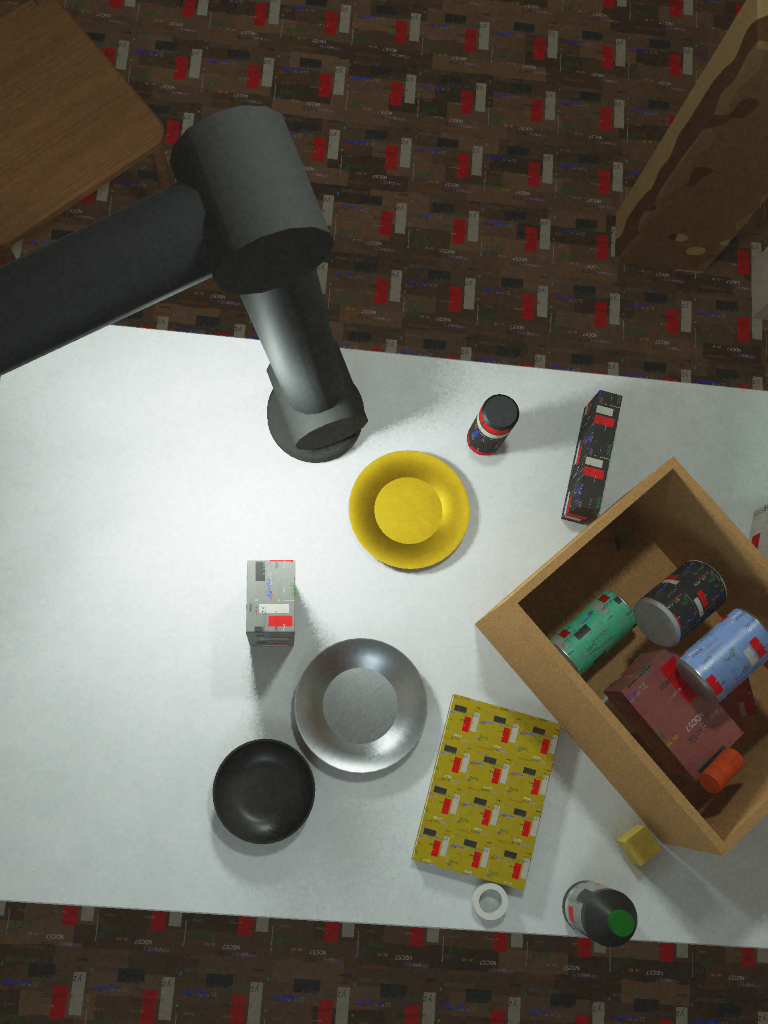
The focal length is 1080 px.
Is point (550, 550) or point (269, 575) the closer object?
point (269, 575)

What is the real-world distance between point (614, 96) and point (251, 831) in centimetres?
220.3

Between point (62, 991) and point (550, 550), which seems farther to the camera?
point (62, 991)

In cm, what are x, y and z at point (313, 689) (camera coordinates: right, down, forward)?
(-9.8, 24.7, 150.9)

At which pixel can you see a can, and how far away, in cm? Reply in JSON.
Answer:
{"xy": [492, 424], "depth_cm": 149.2}

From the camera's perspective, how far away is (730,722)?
1426mm

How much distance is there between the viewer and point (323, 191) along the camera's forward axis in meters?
2.71

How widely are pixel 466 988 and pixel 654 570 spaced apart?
1195mm

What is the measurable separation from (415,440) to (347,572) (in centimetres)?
22.5

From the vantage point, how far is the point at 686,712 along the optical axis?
1.42 metres

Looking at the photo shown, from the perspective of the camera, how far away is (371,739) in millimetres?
1509

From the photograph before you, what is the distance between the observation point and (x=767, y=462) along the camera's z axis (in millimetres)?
1661

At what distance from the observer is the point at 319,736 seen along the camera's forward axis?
1495 mm

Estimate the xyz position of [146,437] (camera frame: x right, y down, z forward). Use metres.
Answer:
(-0.347, -0.109, 1.581)

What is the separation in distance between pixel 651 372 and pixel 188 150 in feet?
6.42

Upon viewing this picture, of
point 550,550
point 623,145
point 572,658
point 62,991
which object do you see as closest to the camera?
point 572,658

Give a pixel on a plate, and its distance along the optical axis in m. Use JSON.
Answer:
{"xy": [360, 705], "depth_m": 1.518}

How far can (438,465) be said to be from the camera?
1.60 meters

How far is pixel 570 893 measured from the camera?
4.818 feet
